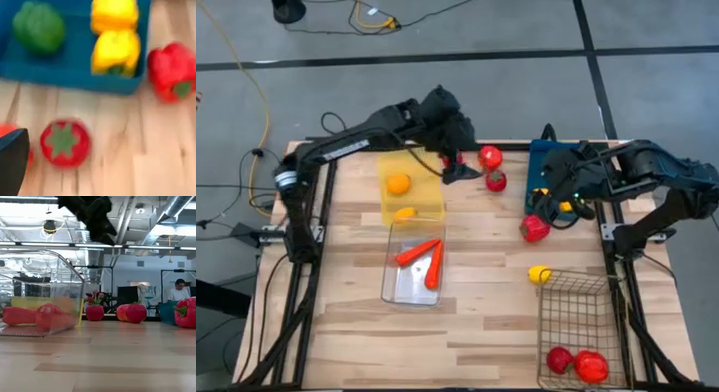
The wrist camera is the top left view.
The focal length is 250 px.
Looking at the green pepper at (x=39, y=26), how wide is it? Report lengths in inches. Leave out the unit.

3.3

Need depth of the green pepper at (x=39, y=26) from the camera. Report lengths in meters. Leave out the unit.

0.386

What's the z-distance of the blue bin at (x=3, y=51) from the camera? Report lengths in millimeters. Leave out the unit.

439

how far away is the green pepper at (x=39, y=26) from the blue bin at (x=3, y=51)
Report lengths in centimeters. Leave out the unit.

9.7

